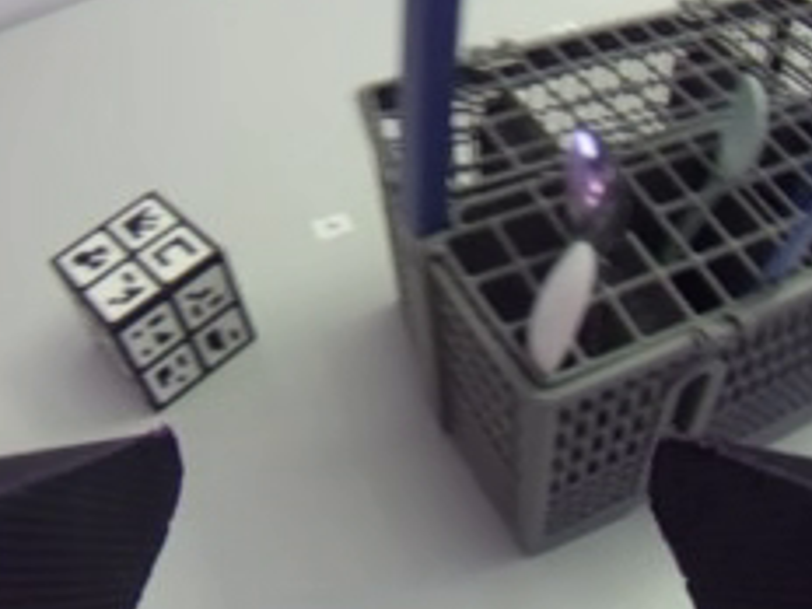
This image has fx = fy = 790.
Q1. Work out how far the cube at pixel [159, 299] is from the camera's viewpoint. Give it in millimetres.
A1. 308 mm

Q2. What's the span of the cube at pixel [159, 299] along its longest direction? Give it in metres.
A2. 0.081 m

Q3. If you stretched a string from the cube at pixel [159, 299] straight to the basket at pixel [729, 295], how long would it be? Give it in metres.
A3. 0.214 m

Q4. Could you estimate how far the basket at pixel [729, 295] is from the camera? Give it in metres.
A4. 0.222 m

